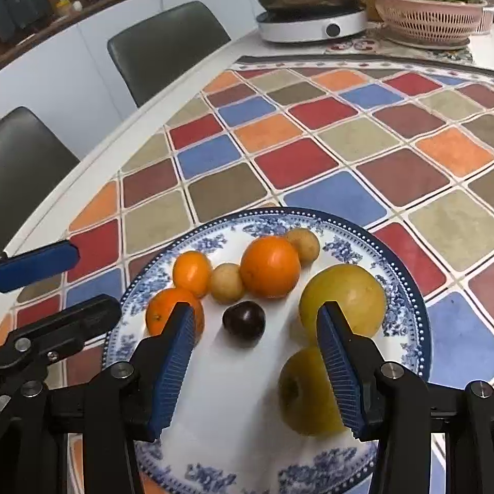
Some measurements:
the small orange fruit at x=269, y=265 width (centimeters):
3.8
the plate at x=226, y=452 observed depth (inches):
5.8
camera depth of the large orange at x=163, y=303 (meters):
0.189
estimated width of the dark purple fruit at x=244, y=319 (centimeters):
2.5
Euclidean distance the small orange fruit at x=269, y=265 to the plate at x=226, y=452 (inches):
4.6
